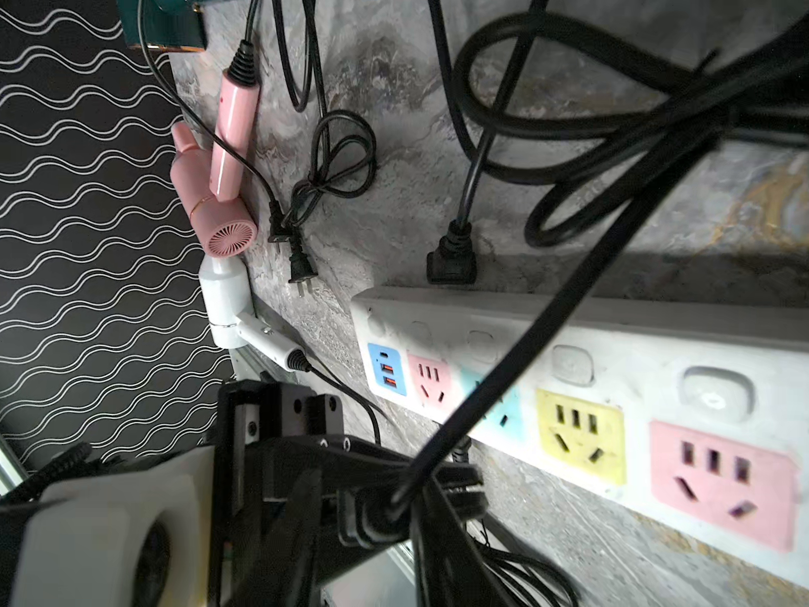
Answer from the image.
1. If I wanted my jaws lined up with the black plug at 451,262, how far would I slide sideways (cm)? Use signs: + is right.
4.6
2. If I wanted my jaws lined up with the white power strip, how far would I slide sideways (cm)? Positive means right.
10.9
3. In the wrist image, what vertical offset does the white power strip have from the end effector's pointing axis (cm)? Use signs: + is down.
-1.8
